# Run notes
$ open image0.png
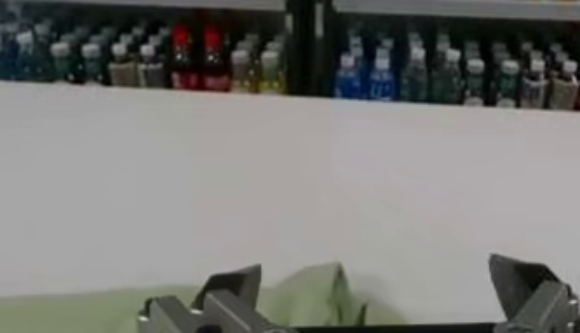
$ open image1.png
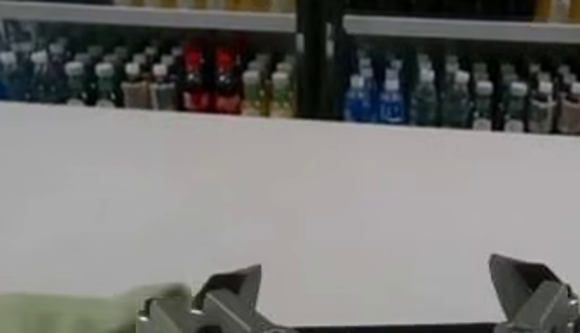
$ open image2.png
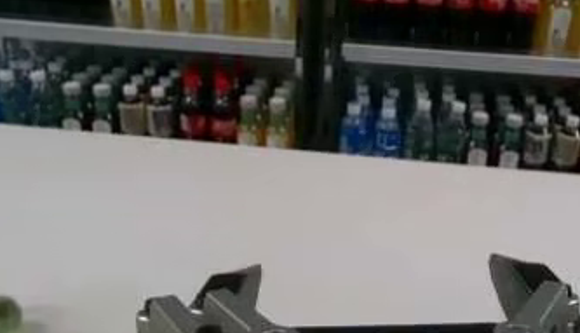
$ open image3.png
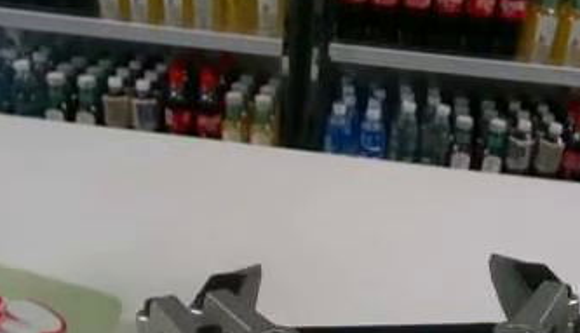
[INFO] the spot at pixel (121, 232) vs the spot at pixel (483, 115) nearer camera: spot at pixel (121, 232)
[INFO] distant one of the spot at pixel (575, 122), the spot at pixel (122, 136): spot at pixel (575, 122)
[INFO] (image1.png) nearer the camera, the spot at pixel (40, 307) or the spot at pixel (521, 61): spot at pixel (40, 307)
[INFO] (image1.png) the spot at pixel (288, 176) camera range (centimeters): 53.0
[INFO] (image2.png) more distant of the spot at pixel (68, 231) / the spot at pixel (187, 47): spot at pixel (187, 47)
